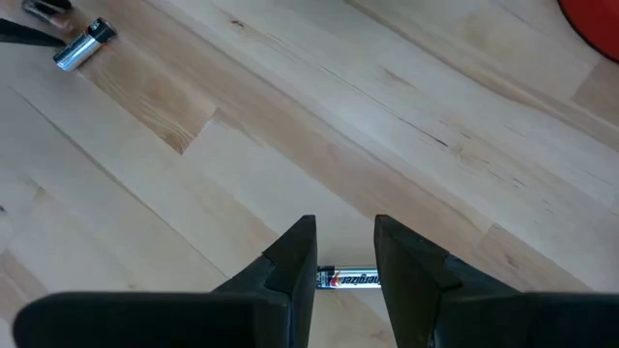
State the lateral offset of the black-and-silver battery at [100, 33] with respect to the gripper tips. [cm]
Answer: It's 17.3 centimetres left.
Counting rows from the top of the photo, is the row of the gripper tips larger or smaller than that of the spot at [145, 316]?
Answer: The row number is smaller for the gripper tips.
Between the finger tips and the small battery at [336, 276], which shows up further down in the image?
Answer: The small battery at [336, 276] is further down in the image.
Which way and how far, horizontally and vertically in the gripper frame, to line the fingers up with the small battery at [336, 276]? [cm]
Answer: Go 0.3 centimetres right and 6.6 centimetres down.
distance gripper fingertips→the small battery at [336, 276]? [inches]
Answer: approx 3.5 inches
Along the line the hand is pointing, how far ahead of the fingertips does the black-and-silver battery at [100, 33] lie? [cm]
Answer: Roughly 16.6 centimetres ahead of the tips.
